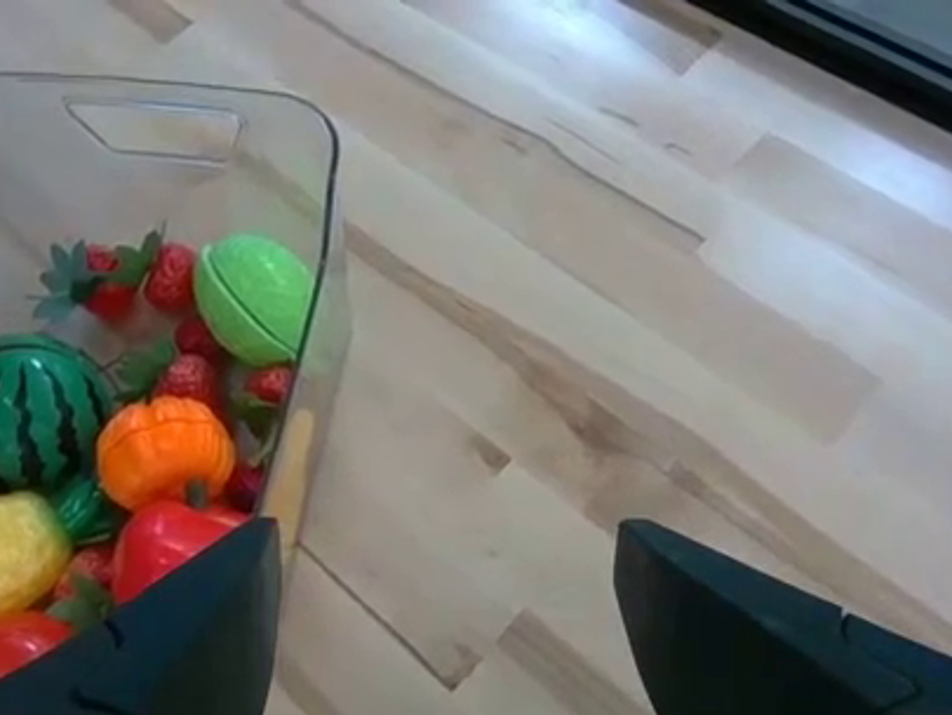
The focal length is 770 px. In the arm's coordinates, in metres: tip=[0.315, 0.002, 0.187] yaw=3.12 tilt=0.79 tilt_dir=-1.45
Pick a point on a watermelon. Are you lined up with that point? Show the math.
Watermelon: pixel (31, 405)
Where the gripper would land if lowered vertically: (495, 679)
Gap right in the picture ~ -0.170 m
Gap up in the picture ~ 0.094 m
Picture right, in the arm's axes = (cos(yaw), sin(yaw)) = (cos(3.12), sin(3.12)) = (-1.000, 0.022)
Picture up, in the arm's axes = (-sin(yaw), cos(yaw)) = (-0.022, -1.000)
Move = gap right * picture right + gap up * picture up = -0.170 * (-1.000, 0.022) + 0.094 * (-0.022, -1.000) = (0.168, -0.098) m
Target = tip + move = (0.315, 0.002) + (0.168, -0.098) = (0.483, -0.096) m
Length of the move = sqrt(0.168**2 + (-0.098)**2) = 0.194 m
Lined up (within 0.02 m)? 0.194 >= 0.02, so no
